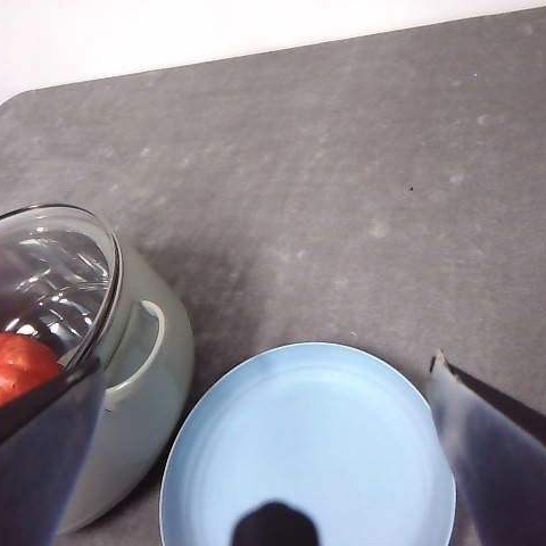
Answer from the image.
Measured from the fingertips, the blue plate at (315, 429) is 26.5 cm away.
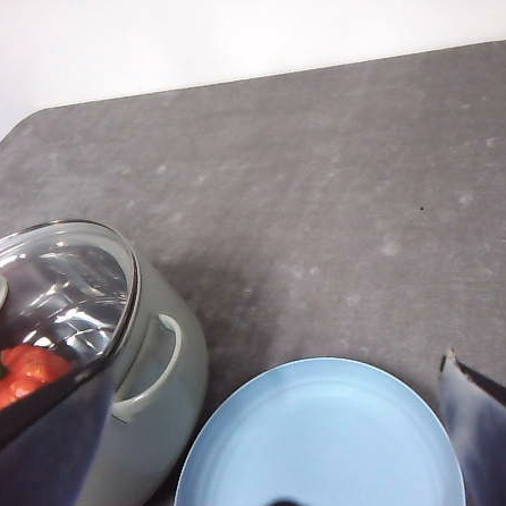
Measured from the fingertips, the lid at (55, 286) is 38.3 cm away.
